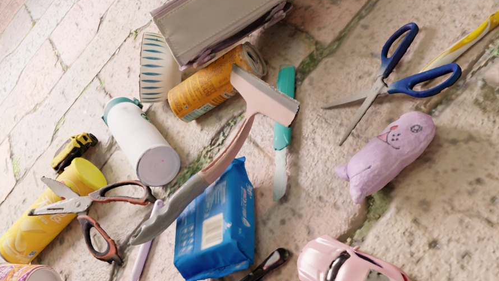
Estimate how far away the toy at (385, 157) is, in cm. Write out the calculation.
Edge pixels: (349, 187), (432, 118)
Real size parallel to the image plane ≈ 10.7 cm
Size in the image = √((432 − 349)² + (187 − 118)²) = 108 px
Focal length ≈ 520 px
Distance = focal length × real size / size in the image = 520 × 10.7 / 108 = 51.5 cm
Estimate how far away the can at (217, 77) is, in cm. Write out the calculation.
Edge pixels: (172, 111), (260, 54)
Real size parallel to the image plane ≈ 15.3 cm
Size in the image = √((260 − 172)² + (111 − 54)²) = 105 px
Distance = focal length × real size / size in the image = 520 × 15.3 / 105 = 75.8 cm
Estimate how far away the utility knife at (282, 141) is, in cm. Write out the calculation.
Edge pixels: (287, 64), (278, 200)
Real size parallel to the image plane ≈ 17.2 cm
Size in the image = √((287 − 278)² + (200 − 64)²) = 136 px
Distance = focal length × real size / size in the image = 520 × 17.2 / 136 = 65.8 cm
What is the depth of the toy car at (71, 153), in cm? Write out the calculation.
Edge pixels: (51, 167), (92, 134)
Real size parallel to the image plane ≈ 9.4 cm
Size in the image = √((92 − 51)² + (167 − 134)²) = 53 px
Distance = focal length × real size / size in the image = 520 × 9.4 / 53 = 92.2 cm
